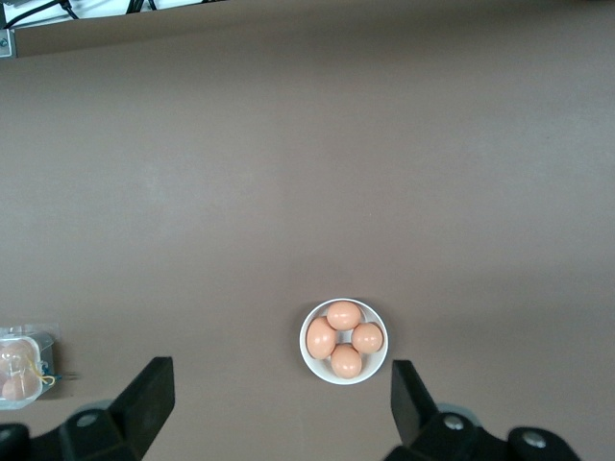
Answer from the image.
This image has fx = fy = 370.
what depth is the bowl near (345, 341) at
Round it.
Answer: 21 in.
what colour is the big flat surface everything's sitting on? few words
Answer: greyish beige
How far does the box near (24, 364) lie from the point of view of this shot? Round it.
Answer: 22 in.
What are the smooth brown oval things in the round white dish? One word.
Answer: eggs
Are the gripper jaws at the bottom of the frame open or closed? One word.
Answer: open
